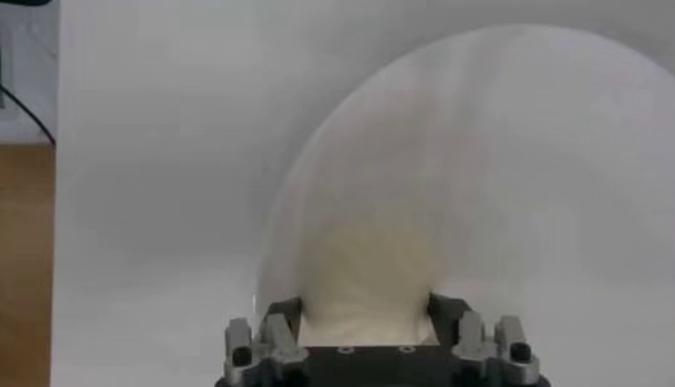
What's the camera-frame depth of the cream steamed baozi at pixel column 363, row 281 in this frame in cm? about 25.5 centimeters
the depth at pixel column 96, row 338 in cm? about 24.4 centimeters
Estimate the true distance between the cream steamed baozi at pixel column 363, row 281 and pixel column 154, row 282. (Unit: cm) about 12.2 centimeters
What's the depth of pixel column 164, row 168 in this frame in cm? about 24.4 centimeters
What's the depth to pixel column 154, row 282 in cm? about 24.6 centimeters
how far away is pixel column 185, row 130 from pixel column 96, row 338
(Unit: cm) about 13.1 centimeters
